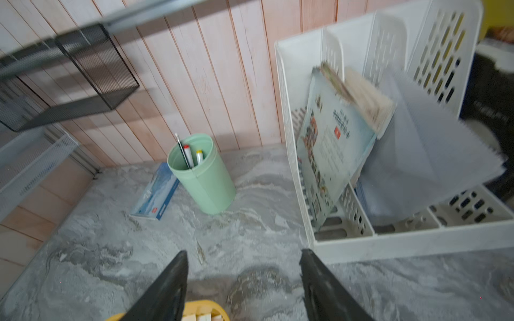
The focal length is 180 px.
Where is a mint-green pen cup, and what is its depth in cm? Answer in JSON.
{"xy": [206, 181], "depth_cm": 37.6}
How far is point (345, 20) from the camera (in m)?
0.351
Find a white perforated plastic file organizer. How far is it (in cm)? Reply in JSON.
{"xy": [432, 59], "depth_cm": 29.1}
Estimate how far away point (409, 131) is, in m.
0.232
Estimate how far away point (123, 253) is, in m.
0.462
